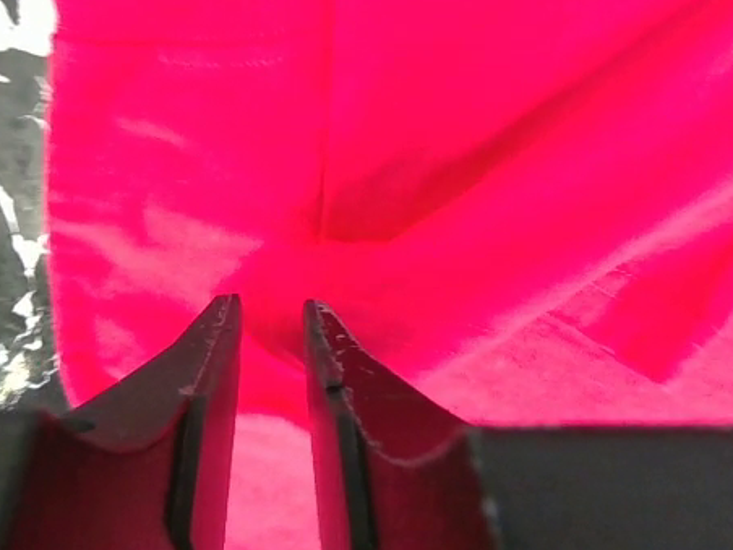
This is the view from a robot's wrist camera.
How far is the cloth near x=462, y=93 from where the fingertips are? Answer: 7.4 cm
